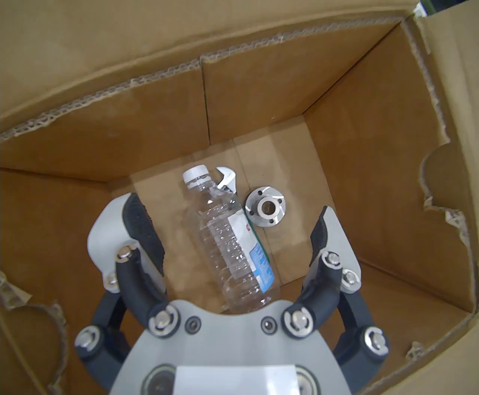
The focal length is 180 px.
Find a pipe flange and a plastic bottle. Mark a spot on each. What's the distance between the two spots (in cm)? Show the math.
Pipe flange: at (265, 206), depth ≈ 24.6 cm
Plastic bottle: at (237, 258), depth ≈ 19.1 cm
Gap across the image ≈ 6.7 cm
Depth gap = 24.6 − 19.1 = 5.5 cm
Straight-line distance = √(gap across the image² + depth gap²) = √(6.7² + 5.5²) = 8.7 cm
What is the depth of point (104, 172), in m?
0.196
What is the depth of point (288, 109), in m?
0.216
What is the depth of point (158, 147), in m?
0.187
